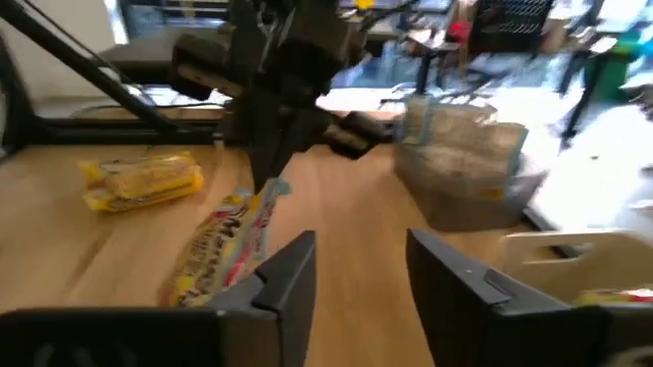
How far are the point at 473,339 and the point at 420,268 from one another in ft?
0.089

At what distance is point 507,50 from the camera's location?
6.617ft

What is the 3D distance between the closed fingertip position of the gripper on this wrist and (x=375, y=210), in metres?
0.328

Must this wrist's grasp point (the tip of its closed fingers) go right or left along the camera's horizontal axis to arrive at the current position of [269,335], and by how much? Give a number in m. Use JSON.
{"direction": "left", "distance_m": 0.021}

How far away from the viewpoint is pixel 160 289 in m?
0.309

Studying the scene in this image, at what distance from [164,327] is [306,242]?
56 mm

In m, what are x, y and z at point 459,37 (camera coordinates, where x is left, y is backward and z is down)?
(-0.798, -2.076, -0.925)

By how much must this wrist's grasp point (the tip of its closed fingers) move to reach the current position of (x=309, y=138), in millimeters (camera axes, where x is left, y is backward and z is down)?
(32, -187, -59)

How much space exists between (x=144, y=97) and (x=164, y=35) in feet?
1.775

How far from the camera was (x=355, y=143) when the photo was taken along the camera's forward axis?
1.041 feet

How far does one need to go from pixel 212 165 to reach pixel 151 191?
0.121 metres

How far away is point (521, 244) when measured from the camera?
0.279 meters

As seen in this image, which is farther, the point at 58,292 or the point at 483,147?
the point at 483,147

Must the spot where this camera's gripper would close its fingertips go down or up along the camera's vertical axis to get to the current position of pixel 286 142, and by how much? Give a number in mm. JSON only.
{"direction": "up", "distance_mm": 52}

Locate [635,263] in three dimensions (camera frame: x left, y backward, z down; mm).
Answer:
(-255, -277, 68)

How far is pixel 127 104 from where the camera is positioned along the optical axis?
0.528 meters

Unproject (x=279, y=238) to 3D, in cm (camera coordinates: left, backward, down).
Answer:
(6.2, -37.8, 6.2)

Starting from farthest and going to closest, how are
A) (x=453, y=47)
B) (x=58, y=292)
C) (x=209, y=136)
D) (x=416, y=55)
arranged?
(x=416, y=55)
(x=453, y=47)
(x=209, y=136)
(x=58, y=292)

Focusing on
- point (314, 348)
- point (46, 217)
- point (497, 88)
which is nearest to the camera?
point (314, 348)

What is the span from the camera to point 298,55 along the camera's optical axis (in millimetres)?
250

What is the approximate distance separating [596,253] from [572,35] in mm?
2665

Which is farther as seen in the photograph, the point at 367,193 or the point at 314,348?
the point at 367,193

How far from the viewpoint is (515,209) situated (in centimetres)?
39.9

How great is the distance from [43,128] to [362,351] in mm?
612

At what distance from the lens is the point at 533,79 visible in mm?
3281

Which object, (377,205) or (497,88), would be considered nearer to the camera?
(377,205)

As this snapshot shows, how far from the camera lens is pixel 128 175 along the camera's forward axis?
409 mm
